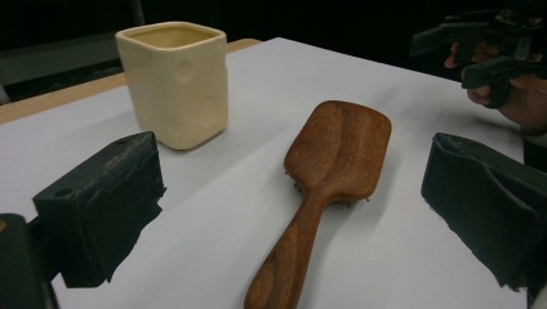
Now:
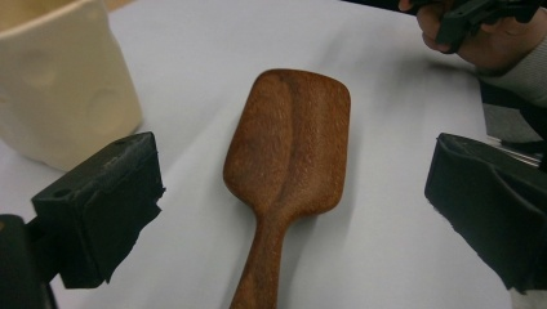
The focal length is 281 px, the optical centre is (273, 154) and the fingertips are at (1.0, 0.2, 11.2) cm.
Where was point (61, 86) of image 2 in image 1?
[191, 85]
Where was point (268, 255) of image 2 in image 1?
[310, 214]
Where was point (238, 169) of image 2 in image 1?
[296, 158]
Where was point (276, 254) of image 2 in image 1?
[317, 215]
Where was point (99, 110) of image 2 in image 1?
[206, 108]
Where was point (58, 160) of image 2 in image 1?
[170, 137]
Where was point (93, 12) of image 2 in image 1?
[220, 44]
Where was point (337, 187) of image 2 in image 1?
[371, 182]
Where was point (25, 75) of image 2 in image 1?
[176, 73]
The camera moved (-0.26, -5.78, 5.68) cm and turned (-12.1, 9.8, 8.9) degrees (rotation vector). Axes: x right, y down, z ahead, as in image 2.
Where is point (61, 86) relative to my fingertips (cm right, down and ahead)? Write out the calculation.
In image 1: (191, 85)
Lens distortion: small
With the camera's turn undone = (191, 85) rotated by (12.1, -9.8, -8.9) degrees = (110, 30)
Disparity in y = 30 - 86 = -56 px
Pixels from centre = 30 - 154 = -124 px
Depth = (focal length * move down - pixels from centre * move ahead) / disparity = (281 * (-5.78) - (-124) * 5.68) / (-56) = (-1624.18 - (-704.32)) / (-56) = -919.86 / (-56) = 16.4 cm
Right of the camera = (x - centre x) * depth / focal length = (61 - 273) * 16.4 / 281 = -12.4 cm
Down from the camera = (y - centre y) * depth / focal length = (86 - 154) * 16.4 / 281 = -4.0 cm
Offset = (right, down, depth) - fingertips = (-12.4, -4.0, 16.4) - (1.0, 0.2, 11.2) = (-13.4, -4.2, 5.2) cm
Between the fingers? no
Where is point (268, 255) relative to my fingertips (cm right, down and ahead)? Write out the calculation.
In image 1: (310, 214)
Lens distortion: small
With the camera's turn undone = (310, 214) rotated by (12.1, -9.8, -8.9) degrees = (265, 151)
Disparity in y = 151 - 255 = -104 px
Pixels from centre = 151 - 154 = -3 px
Depth = (focal length * move down - pixels from centre * move ahead) / disparity = (281 * (-5.78) - (-3) * 5.68) / (-104) = (-1624.18 - (-17.04)) / (-104) = -1607.14 / (-104) = 15.5 cm
Right of the camera = (x - centre x) * depth / focal length = (268 - 273) * 15.5 / 281 = -0.3 cm
Down from the camera = (y - centre y) * depth / focal length = (255 - 154) * 15.5 / 281 = 5.6 cm
Offset = (right, down, depth) - fingertips = (-0.3, 5.6, 15.5) - (1.0, 0.2, 11.2) = (-1.3, 5.4, 4.3) cm
Between the fingers? no
